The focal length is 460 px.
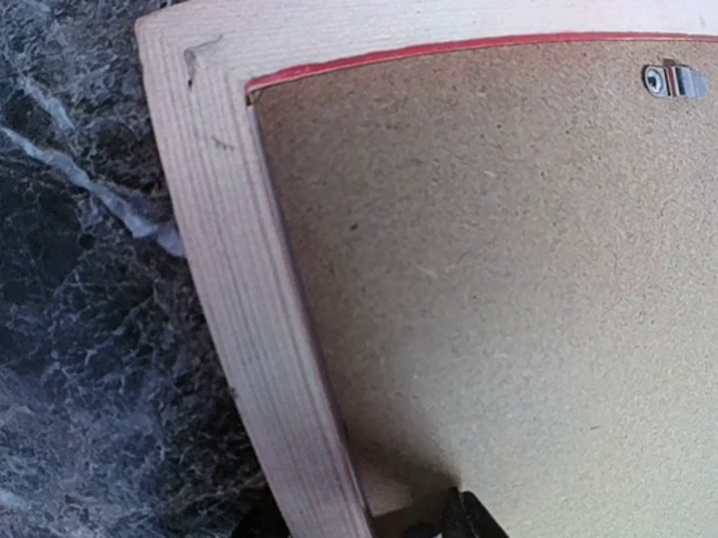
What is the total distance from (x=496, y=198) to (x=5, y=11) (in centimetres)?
11.3

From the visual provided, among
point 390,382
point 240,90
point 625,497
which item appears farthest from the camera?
point 625,497

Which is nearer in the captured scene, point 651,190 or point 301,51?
point 301,51

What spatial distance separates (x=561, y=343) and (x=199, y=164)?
0.260 ft

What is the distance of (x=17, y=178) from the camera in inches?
2.93

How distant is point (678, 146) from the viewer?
0.091 m

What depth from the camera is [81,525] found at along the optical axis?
8.8 cm

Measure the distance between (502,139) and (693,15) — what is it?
0.066 m

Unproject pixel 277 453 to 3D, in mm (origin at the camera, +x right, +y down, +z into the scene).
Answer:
(-14, 32, 73)

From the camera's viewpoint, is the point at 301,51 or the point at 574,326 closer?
the point at 301,51

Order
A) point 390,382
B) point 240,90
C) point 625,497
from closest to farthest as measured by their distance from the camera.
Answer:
1. point 240,90
2. point 390,382
3. point 625,497

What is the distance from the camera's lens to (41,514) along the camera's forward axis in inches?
3.37

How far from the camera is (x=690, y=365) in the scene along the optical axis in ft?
0.335

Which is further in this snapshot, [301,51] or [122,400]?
[122,400]

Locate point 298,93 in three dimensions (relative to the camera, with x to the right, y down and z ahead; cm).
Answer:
(-1.0, -3.0, 7.3)

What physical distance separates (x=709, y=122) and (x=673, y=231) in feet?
0.112

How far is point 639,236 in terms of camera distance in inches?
3.60

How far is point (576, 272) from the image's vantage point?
0.292 ft

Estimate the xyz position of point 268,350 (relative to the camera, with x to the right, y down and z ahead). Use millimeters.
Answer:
(-14, 13, 70)

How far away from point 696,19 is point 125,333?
15.0 cm

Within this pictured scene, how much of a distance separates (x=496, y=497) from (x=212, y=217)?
0.088 meters

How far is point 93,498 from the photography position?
0.088 m

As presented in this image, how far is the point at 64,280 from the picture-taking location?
8.0 cm
